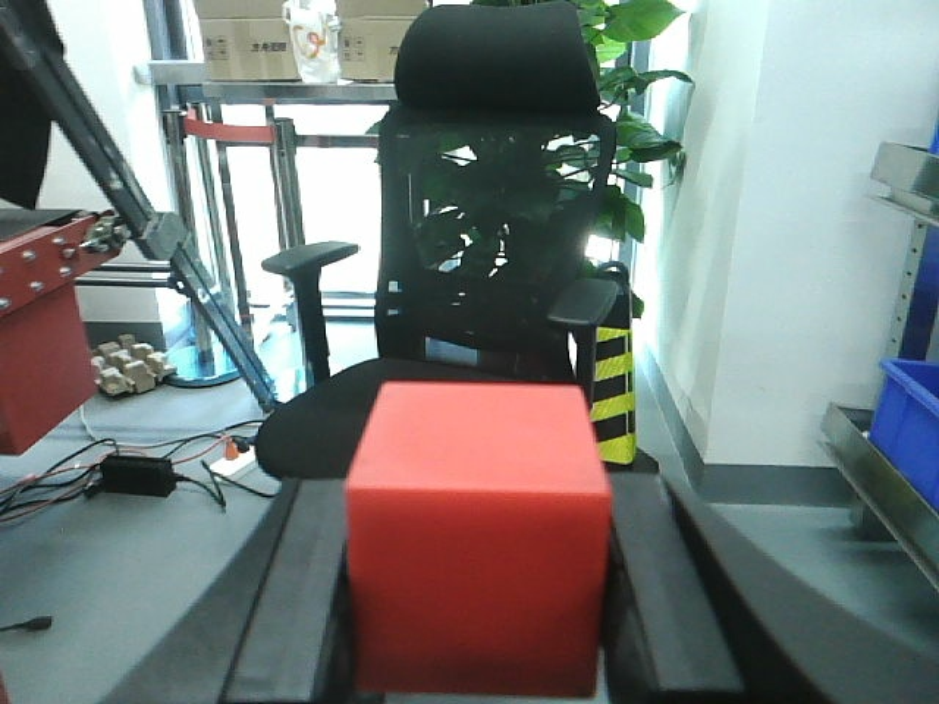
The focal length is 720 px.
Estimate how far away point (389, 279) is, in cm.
149.8
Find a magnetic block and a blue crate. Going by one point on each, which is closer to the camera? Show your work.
Magnetic block: at (477, 490), depth ≈ 8.1 cm
Blue crate: at (904, 431), depth ≈ 130.8 cm
Comparison: 8.1 < 130.8
Answer: magnetic block
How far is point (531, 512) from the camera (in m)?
0.08
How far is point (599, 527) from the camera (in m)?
0.08
